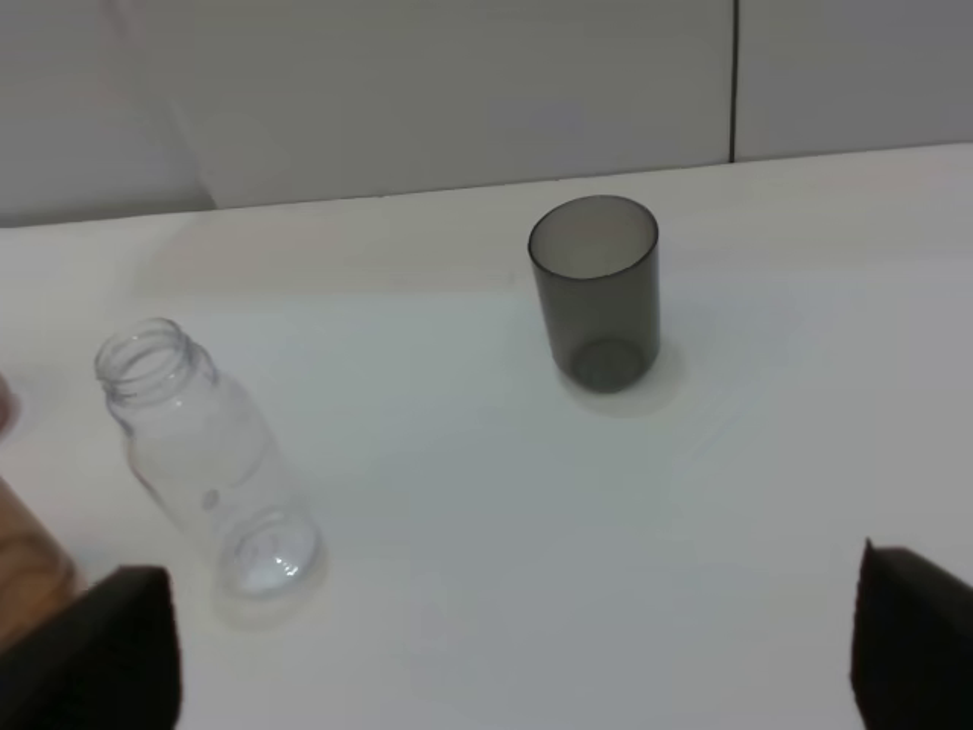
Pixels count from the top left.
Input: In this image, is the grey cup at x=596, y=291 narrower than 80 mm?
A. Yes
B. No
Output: A
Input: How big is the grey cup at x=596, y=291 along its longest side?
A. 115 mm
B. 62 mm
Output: A
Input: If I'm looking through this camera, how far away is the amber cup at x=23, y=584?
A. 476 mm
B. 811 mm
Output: A
